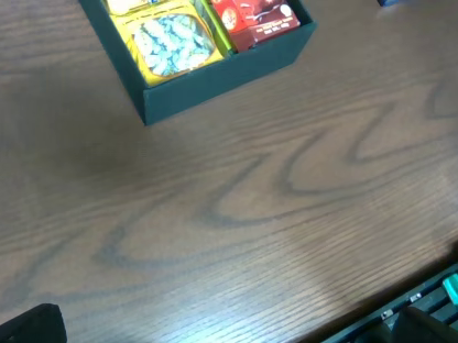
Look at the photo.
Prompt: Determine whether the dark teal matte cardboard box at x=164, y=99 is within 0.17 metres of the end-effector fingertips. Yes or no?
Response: No

